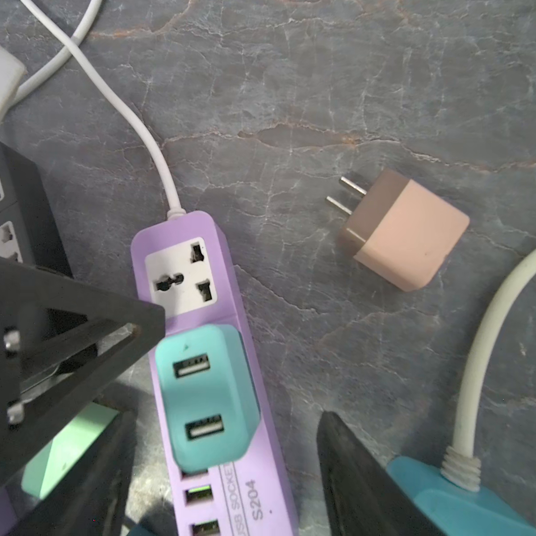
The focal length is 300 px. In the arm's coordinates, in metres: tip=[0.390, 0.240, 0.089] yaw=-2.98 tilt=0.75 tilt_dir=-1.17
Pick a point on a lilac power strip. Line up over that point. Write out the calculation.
Lilac power strip: pixel (251, 507)
Spot straight below the gripper: (221, 429)
Offset right in the image ≈ 0.003 m
Offset up in the image ≈ -0.038 m
Image right, in the arm's axes = (cos(yaw), sin(yaw)) = (cos(-2.98), sin(-2.98)) = (-0.987, -0.161)
Image up, in the arm's axes = (-sin(yaw), cos(yaw)) = (0.161, -0.987)
Move = offset right * image right + offset up * image up = 0.003 * (-0.987, -0.161) + (-0.038) * (0.161, -0.987) = (-0.009, 0.037) m
New position = tip + move = (0.390, 0.240) + (-0.009, 0.037) = (0.381, 0.277) m
Length of the move = sqrt((-0.009)^2 + 0.037^2) = 0.038 m
Lined up before moving (within 0.02 m)? 0.038 >= 0.02, so no
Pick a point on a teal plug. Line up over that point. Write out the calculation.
Teal plug: pixel (200, 358)
Spot straight below the gripper: (221, 429)
Offset right in the image ≈ -0.008 m
Offset up in the image ≈ 0.021 m
Image right, in the arm's axes = (cos(yaw), sin(yaw)) = (cos(-2.98), sin(-2.98)) = (-0.987, -0.161)
Image up, in the arm's axes = (-sin(yaw), cos(yaw)) = (0.161, -0.987)
Move = offset right * image right + offset up * image up = -0.008 * (-0.987, -0.161) + 0.021 * (0.161, -0.987) = (0.011, -0.019) m
New position = tip + move = (0.390, 0.240) + (0.011, -0.019) = (0.401, 0.221) m
Length of the move = sqrt(0.011^2 + (-0.019)^2) = 0.022 m
Lined up before moving (within 0.02 m)? 0.022 >= 0.02, so no
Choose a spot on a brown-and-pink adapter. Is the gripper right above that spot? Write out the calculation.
Brown-and-pink adapter: pixel (403, 229)
Spot straight below the gripper: (221, 429)
Offset right in the image ≈ 0.078 m
Offset up in the image ≈ 0.073 m
Image right, in the arm's axes = (cos(yaw), sin(yaw)) = (cos(-2.98), sin(-2.98)) = (-0.987, -0.161)
Image up, in the arm's axes = (-sin(yaw), cos(yaw)) = (0.161, -0.987)
Move = offset right * image right + offset up * image up = 0.078 * (-0.987, -0.161) + 0.073 * (0.161, -0.987) = (-0.065, -0.085) m
New position = tip + move = (0.390, 0.240) + (-0.065, -0.085) = (0.325, 0.155) m
Length of the move = sqrt((-0.065)^2 + (-0.085)^2) = 0.107 m
Lined up (within 0.02 m)? 0.107 >= 0.02, so no
